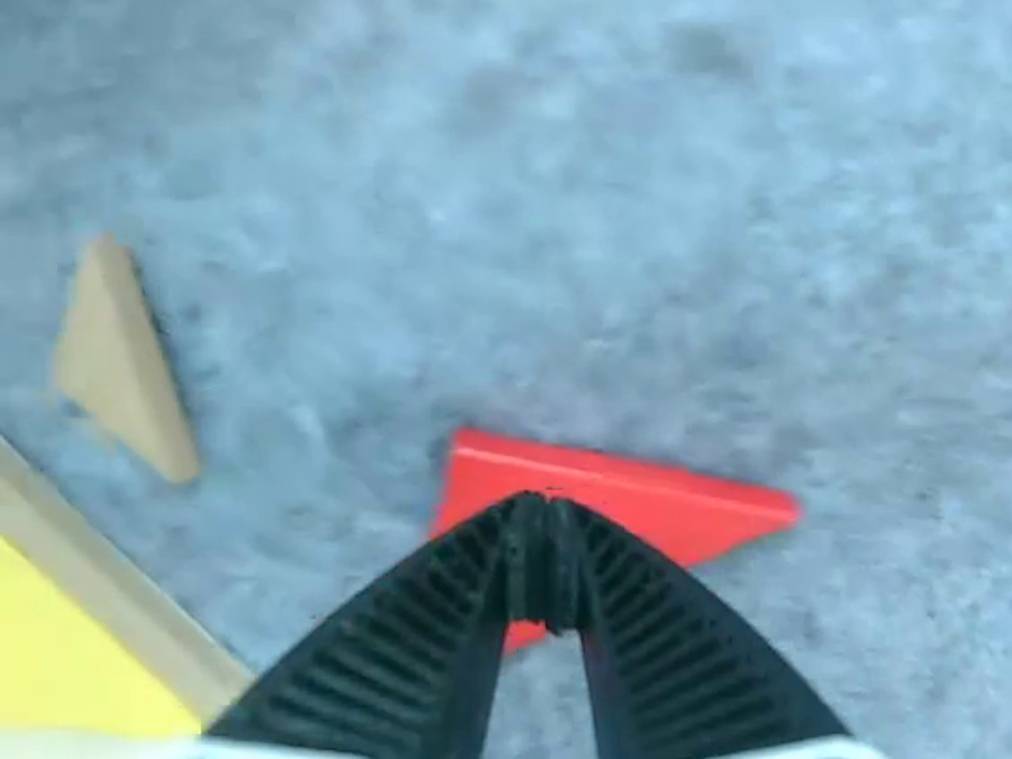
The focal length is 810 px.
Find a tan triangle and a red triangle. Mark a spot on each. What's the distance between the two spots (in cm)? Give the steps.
Tan triangle: at (117, 363), depth ≈ 16.2 cm
Red triangle: at (628, 492), depth ≈ 15.6 cm
Offset across the image ≈ 10.5 cm
Depth offset = 16.2 − 15.6 = 0.6 cm
Total distance = √(offset across the image² + depth offset²) = √(10.5² + 0.6²) = 10.5 cm
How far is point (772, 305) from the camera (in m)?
0.151
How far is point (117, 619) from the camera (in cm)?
17.8
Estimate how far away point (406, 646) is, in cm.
9.1
